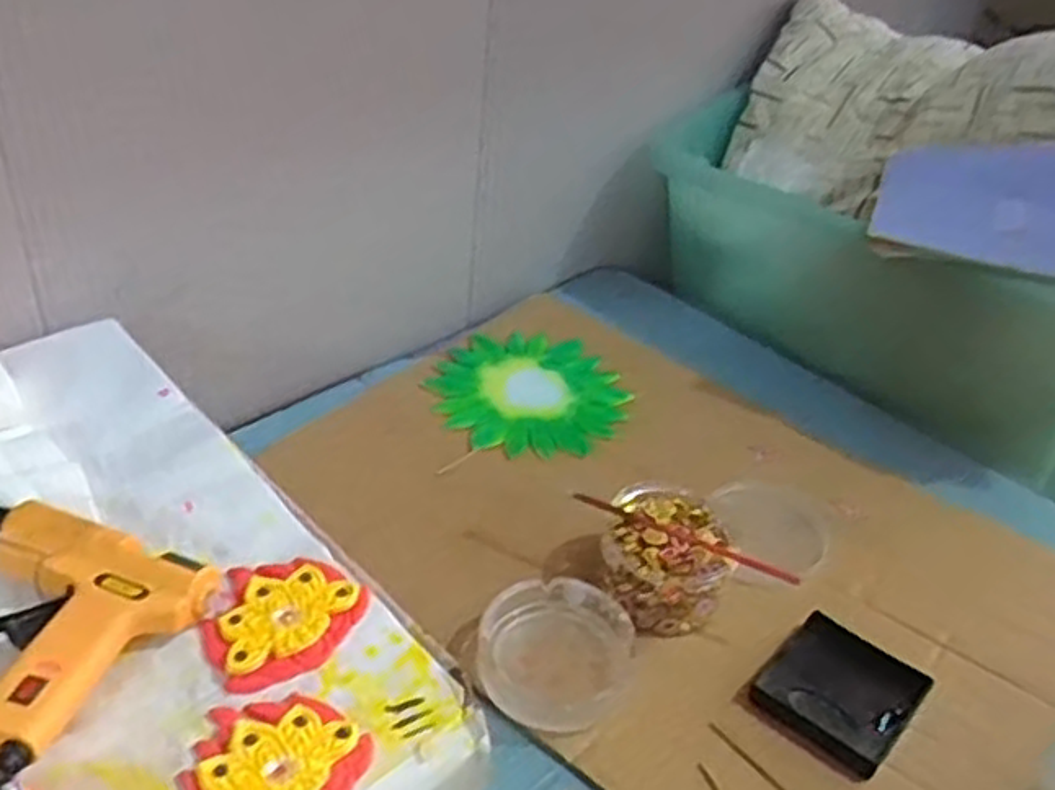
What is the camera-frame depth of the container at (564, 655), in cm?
67.3
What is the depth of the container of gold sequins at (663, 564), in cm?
73.5
